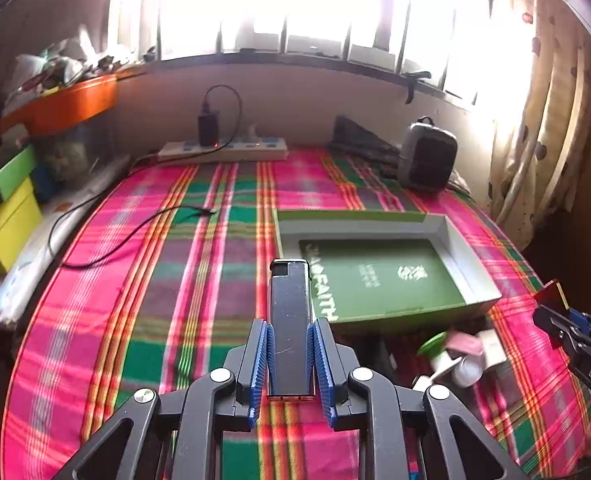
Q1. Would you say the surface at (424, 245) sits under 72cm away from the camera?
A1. Yes.

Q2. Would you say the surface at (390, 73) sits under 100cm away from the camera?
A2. Yes.

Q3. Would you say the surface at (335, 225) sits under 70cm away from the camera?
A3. Yes.

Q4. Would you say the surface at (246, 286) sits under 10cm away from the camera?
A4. No.

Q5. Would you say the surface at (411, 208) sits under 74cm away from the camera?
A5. Yes.

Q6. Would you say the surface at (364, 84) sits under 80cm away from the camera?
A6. Yes.

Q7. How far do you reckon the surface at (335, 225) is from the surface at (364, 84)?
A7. 41.5cm.

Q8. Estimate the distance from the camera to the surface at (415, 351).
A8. 19.5cm.

